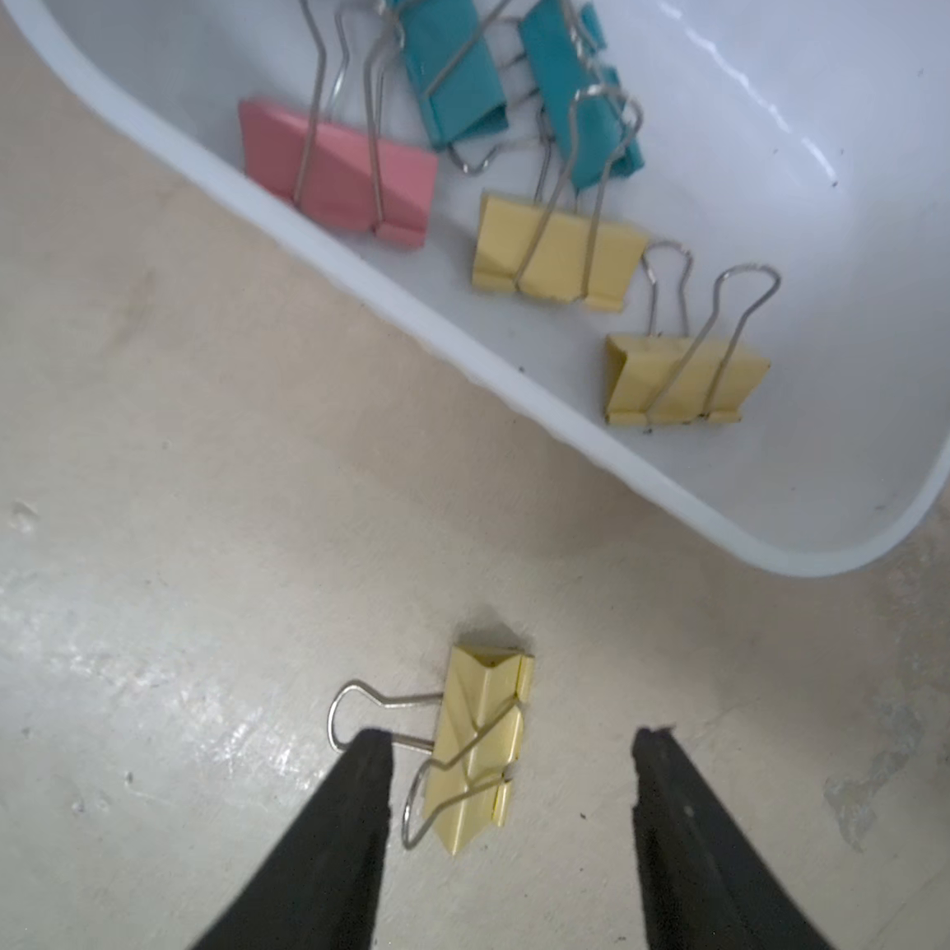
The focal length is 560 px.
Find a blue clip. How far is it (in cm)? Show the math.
Pixel: (467, 104)
Opposite edges: (404, 56), (480, 34)
Apparent size = √((480 − 404)² + (56 − 34)²) = 79 px
Physical size ≈ 2.4 cm
Distance from the camera = focal length × physical size / apparent size = 560 × 2.4 / 79 = 17.0 cm
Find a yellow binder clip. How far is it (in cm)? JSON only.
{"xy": [686, 379], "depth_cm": 18.3}
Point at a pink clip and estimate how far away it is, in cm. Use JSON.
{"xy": [335, 200], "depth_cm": 16.1}
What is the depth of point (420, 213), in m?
0.165
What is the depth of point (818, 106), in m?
0.201
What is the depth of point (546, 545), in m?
0.192
